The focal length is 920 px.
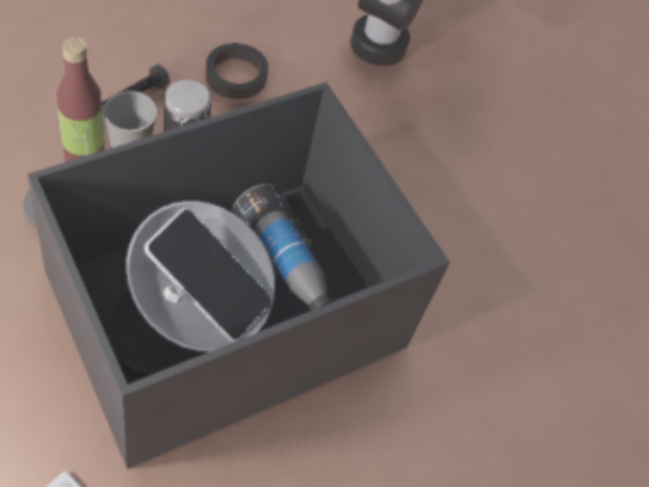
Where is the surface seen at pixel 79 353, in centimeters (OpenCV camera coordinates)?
(-31.4, 14.1, 116.4)

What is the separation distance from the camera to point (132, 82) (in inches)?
56.15

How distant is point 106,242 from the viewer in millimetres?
1224

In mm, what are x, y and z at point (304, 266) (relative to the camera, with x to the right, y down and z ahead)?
(-26, 29, 1143)

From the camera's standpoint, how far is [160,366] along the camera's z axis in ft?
3.812

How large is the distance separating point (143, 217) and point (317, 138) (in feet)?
0.852

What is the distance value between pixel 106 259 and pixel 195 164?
19.3 cm

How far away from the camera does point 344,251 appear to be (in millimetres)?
1301

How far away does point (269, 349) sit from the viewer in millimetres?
1011

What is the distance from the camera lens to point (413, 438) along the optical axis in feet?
3.868

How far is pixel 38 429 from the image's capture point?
1.107 m

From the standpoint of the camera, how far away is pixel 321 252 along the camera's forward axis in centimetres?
130.5

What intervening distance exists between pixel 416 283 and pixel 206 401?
0.901 ft

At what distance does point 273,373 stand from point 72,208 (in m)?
0.324

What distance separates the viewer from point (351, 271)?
129.6 centimetres

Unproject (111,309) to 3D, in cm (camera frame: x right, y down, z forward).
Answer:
(-28.2, 8.7, 120.5)

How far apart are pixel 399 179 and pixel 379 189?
26.6 cm
